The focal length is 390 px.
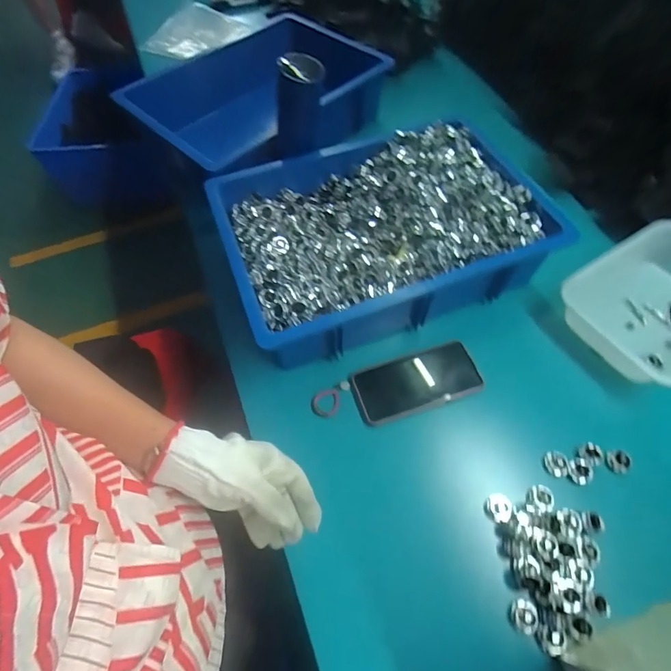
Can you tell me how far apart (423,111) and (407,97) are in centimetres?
5.5

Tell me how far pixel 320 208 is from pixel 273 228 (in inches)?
3.79

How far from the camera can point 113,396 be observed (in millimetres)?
357

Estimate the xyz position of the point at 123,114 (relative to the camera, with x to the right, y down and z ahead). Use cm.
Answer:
(-112.0, -116.7, 207.3)

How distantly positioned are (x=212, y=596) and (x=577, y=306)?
0.593m

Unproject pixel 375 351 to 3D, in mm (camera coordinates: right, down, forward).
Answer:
(60, 24, 593)

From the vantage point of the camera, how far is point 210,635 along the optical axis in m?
0.320

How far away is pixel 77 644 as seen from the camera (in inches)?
9.16

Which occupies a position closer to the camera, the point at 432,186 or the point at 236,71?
the point at 432,186

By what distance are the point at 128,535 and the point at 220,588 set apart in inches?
4.80

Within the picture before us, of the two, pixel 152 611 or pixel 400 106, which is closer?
pixel 152 611

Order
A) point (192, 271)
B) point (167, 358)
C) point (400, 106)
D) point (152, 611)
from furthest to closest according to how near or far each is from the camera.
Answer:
point (192, 271) > point (400, 106) > point (167, 358) > point (152, 611)

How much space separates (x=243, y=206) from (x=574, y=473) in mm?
604

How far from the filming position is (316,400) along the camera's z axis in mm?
533

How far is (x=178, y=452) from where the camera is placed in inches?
13.33

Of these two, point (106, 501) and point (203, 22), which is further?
point (203, 22)

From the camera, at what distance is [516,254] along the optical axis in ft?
1.816

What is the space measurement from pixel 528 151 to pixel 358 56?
0.490 meters

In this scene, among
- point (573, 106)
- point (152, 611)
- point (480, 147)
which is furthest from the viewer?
point (573, 106)

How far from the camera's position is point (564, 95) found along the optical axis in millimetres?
1093

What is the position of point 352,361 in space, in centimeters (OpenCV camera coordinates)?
(2.4, 3.8, 57.0)

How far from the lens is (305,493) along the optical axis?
1.261 ft

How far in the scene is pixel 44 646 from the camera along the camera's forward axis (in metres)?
0.195
